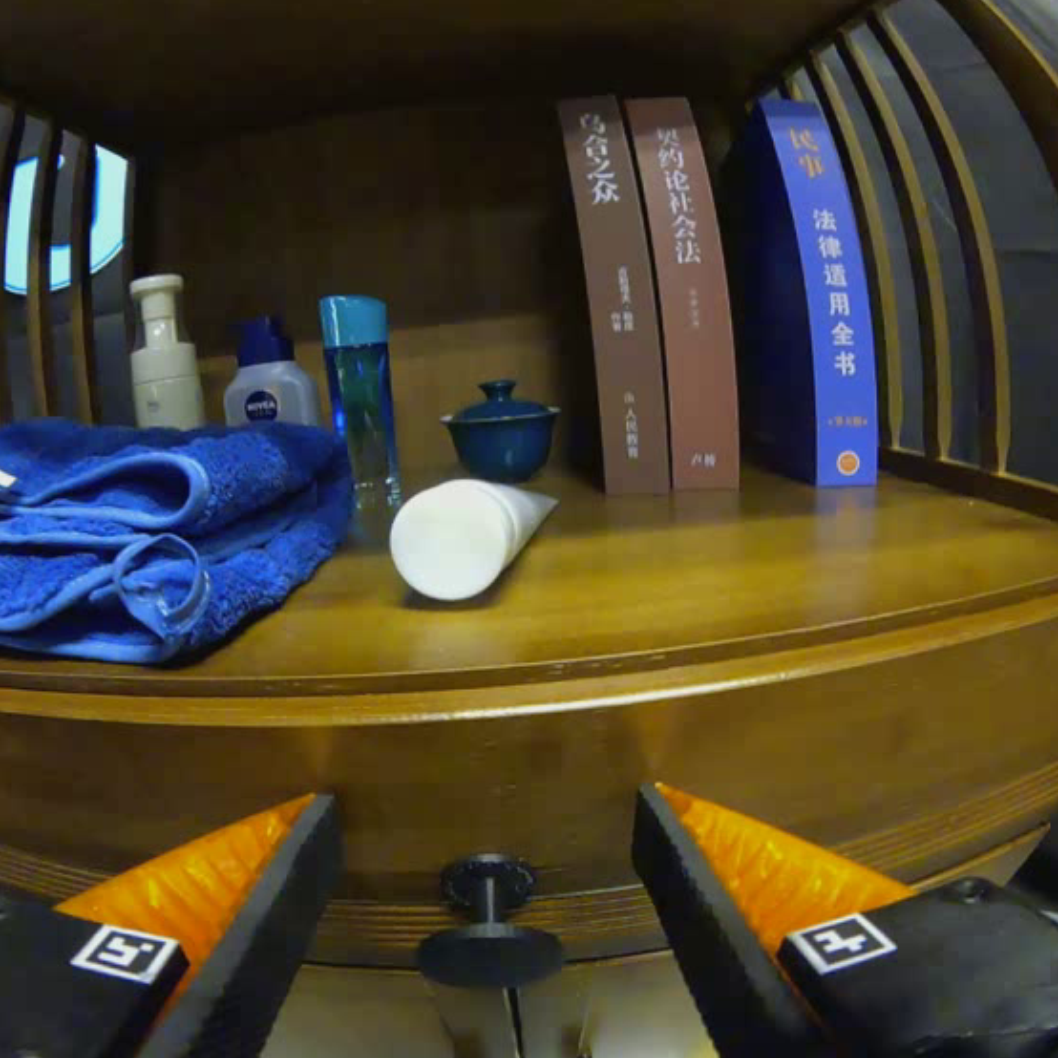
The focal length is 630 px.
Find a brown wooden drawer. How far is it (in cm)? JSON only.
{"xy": [776, 755], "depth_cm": 13.1}
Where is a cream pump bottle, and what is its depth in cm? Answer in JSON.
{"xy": [165, 356], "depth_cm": 33.0}
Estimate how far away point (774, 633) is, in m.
0.144
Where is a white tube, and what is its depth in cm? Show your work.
Pixel: (465, 535)
Endpoints: (419, 492), (508, 566)
Size in pixels = sqrt((508 - 419)^2 + (566 - 492)^2) = 116 px
True size: about 3.5 cm
Depth = focal length * true size / size in pixels = 630 * 3.5 / 116 = 19.0 cm
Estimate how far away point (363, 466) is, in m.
0.361
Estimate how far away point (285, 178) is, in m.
0.406
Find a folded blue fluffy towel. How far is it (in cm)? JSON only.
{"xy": [107, 531], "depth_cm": 16.3}
